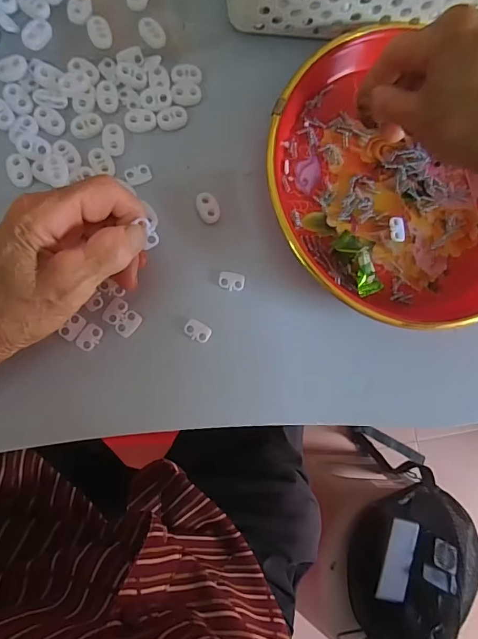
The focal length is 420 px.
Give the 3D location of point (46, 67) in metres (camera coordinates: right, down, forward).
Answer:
(-0.132, -0.171, 0.289)

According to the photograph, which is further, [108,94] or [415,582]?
[415,582]

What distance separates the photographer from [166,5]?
1.021 ft

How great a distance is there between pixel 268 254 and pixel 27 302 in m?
0.168

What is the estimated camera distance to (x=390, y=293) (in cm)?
31.9

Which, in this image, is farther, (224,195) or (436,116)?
(224,195)

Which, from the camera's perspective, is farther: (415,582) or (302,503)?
(415,582)

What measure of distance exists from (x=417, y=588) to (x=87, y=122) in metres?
0.766

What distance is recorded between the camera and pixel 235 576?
1.253ft

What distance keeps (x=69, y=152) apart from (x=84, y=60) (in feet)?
0.226

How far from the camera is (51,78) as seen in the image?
0.288 meters

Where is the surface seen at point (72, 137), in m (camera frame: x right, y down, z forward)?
(-0.115, -0.124, 0.290)

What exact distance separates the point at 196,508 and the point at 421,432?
33.61 inches

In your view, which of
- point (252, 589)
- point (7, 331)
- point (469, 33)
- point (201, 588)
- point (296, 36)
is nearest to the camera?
point (7, 331)

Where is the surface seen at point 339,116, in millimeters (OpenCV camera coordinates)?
(75, -152, 329)

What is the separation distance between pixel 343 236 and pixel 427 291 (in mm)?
76

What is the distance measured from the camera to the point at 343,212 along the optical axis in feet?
1.053

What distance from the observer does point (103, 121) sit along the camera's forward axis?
295 millimetres

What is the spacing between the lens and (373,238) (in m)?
0.323

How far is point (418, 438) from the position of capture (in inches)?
43.00

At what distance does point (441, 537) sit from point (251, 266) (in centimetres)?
64.6

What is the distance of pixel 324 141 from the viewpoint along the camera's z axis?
326 millimetres

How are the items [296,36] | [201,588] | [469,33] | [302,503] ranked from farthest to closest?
[302,503], [296,36], [201,588], [469,33]
